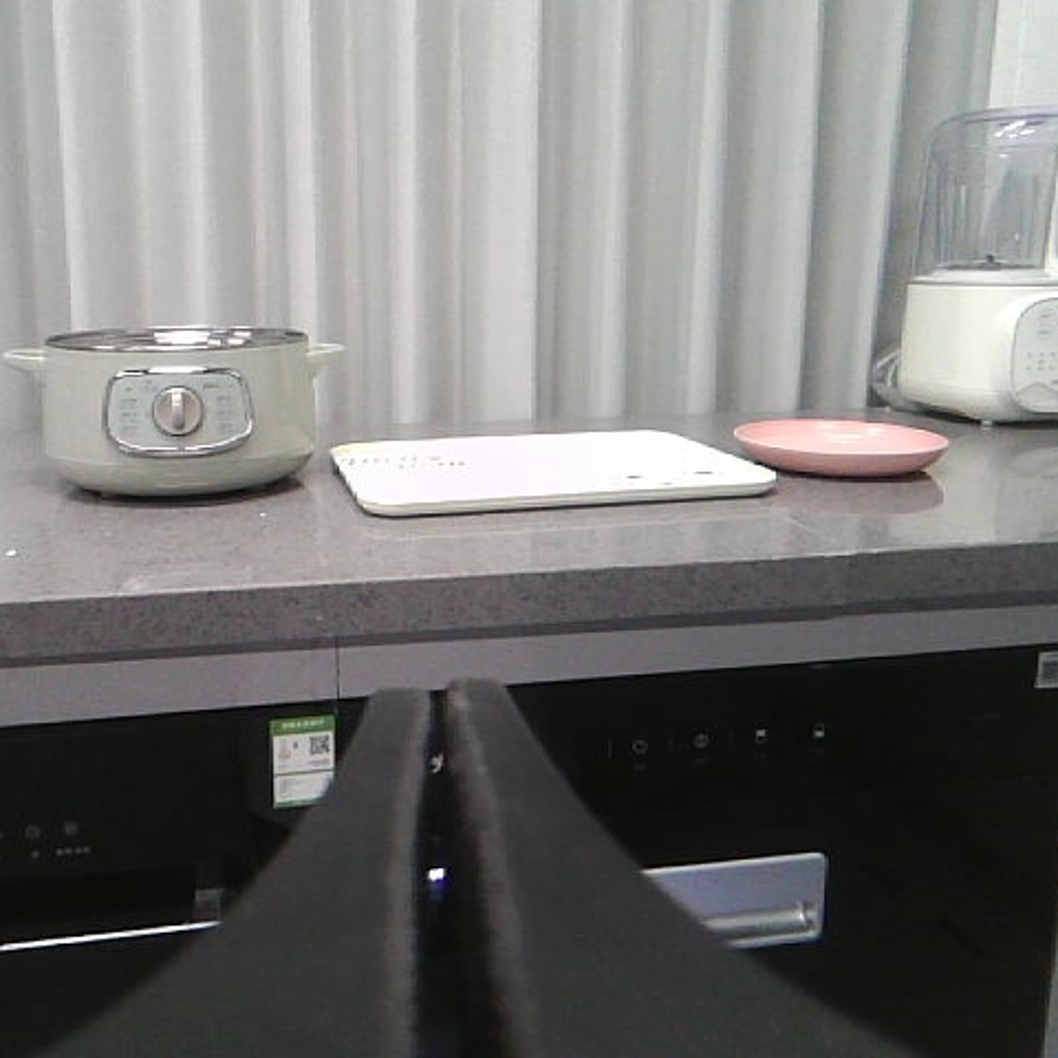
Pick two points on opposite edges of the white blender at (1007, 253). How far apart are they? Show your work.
True size ≈ 35.9 cm
Opposite edges: (1007, 111), (1007, 419)
Size in the image = 419 - 111 = 308 px
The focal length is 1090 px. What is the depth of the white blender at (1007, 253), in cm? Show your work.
Depth = focal length * true size / size in the image = 1090 * 35.9 / 308 = 127.0 cm
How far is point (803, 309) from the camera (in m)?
1.407
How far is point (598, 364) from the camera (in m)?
1.409
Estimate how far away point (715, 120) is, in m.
1.359
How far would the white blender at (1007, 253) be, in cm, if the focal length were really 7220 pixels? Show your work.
Depth = focal length * true size / size in the image = 7220 * 35.9 / 308 = 841.6 cm
